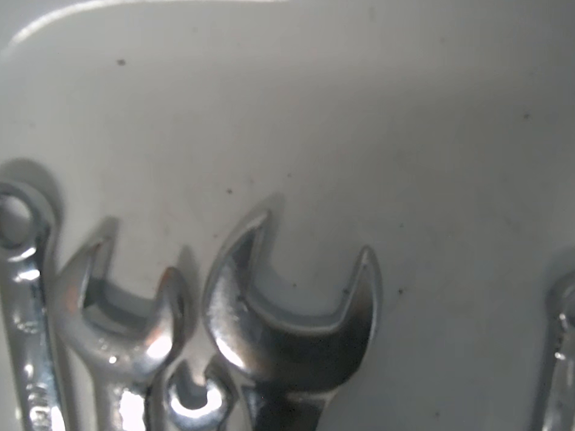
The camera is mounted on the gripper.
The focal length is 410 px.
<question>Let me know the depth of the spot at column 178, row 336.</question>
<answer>~8.8 centimetres.</answer>
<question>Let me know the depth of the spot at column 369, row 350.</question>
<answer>~8.7 centimetres.</answer>
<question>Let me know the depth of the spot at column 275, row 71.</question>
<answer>~8.0 centimetres.</answer>
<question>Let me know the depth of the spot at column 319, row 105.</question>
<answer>~8.1 centimetres.</answer>
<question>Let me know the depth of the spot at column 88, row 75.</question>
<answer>~8.3 centimetres.</answer>
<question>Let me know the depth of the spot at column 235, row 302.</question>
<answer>~8.6 centimetres.</answer>
